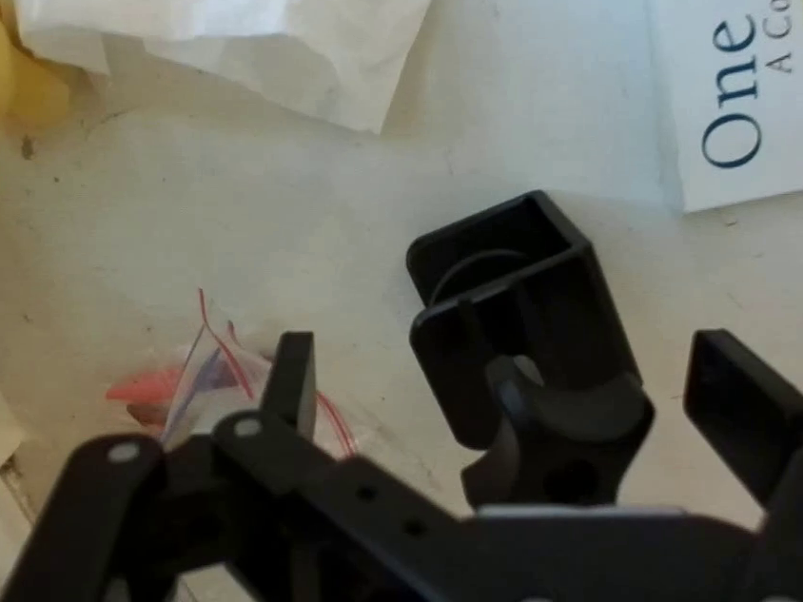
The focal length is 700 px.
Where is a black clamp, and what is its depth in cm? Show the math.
Pixel: (519, 341)
Edges: (436, 396), (622, 329)
Size in pixels = sqrt((622 - 436)^2 + (396 - 329)^2) = 198 px
Actual size ≈ 5.3 cm
Distance = focal length * actual size / size in pixels = 700 * 5.3 / 198 = 18.7 cm
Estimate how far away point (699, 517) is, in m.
0.10
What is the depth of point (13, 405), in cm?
27.8
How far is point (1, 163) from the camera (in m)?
0.24
